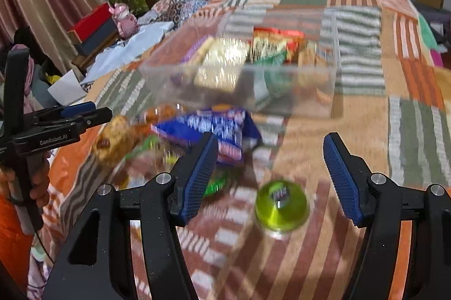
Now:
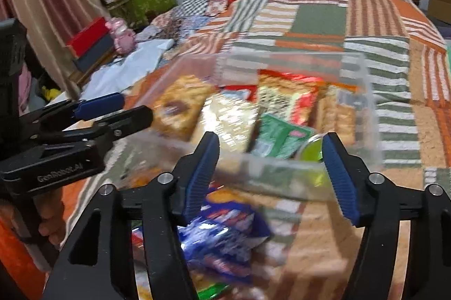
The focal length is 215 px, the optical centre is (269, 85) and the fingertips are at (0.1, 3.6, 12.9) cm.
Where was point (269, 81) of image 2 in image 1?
[262, 35]
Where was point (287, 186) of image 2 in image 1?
[274, 104]
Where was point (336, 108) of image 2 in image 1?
[315, 56]
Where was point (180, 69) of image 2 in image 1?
[186, 33]
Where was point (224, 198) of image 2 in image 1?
[223, 109]
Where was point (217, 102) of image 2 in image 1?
[220, 43]
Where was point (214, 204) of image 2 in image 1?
[216, 111]
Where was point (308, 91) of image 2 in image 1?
[293, 40]
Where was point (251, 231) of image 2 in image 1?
[244, 128]
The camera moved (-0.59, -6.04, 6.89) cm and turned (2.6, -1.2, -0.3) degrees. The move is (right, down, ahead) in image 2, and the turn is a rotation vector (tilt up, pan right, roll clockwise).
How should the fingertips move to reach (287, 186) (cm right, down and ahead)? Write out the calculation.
Same point in image 1: (274, 104)
Lens distortion: too large to triangulate
Estimated depth: about 17.3 cm
Right of the camera: about 1.6 cm
Down from the camera: about 8.9 cm
From the fingertips = (right, down, depth) - fingertips = (1.6, 8.9, 17.3) - (0.1, 3.6, 12.9) = (1.5, 5.3, 4.4) cm
Between the fingers? no
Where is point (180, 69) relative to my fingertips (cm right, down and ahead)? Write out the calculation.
Same point in image 1: (186, 33)
Lens distortion: too large to triangulate
Estimated depth: about 29.1 cm
Right of the camera: about -12.9 cm
Down from the camera: about -2.3 cm
From the fingertips = (right, down, depth) - fingertips = (-12.9, -2.3, 29.1) - (0.1, 3.6, 12.9) = (-13.0, -5.9, 16.2) cm
Between the fingers? no
